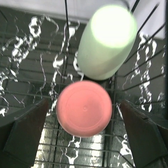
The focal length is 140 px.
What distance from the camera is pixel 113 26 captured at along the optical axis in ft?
0.472

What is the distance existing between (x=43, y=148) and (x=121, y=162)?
5.67 inches

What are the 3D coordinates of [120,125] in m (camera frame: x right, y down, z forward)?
(0.069, 0.078, 0.256)

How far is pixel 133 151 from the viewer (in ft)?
0.365

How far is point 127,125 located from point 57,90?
0.545ft

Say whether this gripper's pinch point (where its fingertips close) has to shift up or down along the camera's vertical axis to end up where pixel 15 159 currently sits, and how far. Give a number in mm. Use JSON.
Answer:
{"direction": "down", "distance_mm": 26}

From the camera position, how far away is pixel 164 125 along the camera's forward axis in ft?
0.263

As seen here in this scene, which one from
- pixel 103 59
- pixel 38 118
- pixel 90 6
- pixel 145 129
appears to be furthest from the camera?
pixel 90 6

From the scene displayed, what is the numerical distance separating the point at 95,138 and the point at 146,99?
125mm

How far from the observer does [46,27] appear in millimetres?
285

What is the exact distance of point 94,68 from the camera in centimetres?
20.6

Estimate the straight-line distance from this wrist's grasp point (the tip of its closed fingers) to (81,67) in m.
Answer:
0.101

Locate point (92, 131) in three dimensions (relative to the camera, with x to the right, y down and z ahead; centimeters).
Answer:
(0.8, 4.4, 12.8)

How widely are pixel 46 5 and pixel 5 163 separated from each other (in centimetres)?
27.1

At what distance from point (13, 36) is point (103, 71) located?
0.661ft

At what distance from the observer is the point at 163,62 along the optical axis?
0.282m

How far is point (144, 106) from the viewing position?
0.867ft

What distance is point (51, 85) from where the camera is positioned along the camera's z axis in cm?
26.4

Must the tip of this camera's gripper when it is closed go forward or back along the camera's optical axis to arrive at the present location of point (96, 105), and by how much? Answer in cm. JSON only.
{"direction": "back", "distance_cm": 2.0}

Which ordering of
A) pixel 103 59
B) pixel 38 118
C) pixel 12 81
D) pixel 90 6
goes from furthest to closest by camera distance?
1. pixel 12 81
2. pixel 90 6
3. pixel 103 59
4. pixel 38 118

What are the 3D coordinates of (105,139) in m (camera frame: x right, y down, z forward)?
(0.041, 0.104, 0.251)

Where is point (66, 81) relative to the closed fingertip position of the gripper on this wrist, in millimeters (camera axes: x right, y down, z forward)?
(-34, -26, 118)

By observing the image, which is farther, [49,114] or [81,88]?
[49,114]

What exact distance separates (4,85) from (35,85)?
2.29 inches

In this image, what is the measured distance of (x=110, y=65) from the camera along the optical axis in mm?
188

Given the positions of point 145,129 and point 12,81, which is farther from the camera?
point 12,81

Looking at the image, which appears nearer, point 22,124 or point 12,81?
point 22,124
